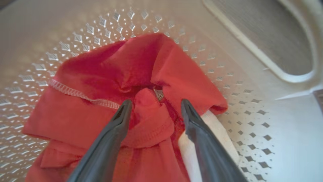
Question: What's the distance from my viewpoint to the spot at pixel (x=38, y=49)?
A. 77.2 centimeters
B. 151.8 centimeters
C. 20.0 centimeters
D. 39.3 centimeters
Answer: C. 20.0 centimeters

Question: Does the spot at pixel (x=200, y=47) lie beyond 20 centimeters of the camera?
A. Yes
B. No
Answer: A. Yes

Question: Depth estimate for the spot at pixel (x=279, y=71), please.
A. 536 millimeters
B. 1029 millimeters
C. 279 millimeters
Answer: C. 279 millimeters

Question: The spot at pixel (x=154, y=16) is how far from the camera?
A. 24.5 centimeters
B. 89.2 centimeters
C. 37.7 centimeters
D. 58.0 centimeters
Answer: A. 24.5 centimeters

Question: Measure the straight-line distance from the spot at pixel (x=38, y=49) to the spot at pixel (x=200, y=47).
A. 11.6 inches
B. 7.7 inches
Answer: A. 11.6 inches

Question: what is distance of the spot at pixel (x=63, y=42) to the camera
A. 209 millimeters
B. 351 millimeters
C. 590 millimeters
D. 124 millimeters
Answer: A. 209 millimeters

